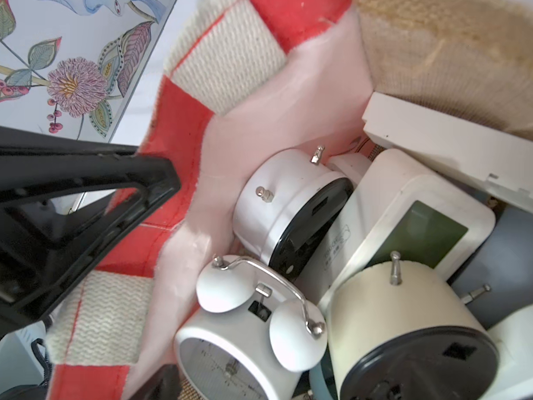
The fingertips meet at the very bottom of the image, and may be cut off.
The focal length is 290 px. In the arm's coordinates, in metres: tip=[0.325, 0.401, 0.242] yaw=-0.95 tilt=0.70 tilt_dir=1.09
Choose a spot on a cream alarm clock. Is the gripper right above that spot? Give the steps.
Cream alarm clock: pixel (393, 319)
Where the gripper would land: (325, 349)
Gap right in the picture: about 0.031 m
Gap up in the picture: about 0.014 m
Picture right, in the arm's axes = (cos(yaw), sin(yaw)) = (cos(-0.95), sin(-0.95)) = (0.582, -0.813)
Picture up, in the arm's axes = (-sin(yaw), cos(yaw)) = (0.813, 0.582)
Move = gap right * picture right + gap up * picture up = 0.031 * (0.582, -0.813) + 0.014 * (0.813, 0.582) = (0.029, -0.017) m
Goal = tip + move = (0.325, 0.401) + (0.029, -0.017) = (0.354, 0.384) m
Length of the move = sqrt(0.029^2 + (-0.017)^2) = 0.034 m
Lined up (within 0.02 m)? 0.034 >= 0.02, so no
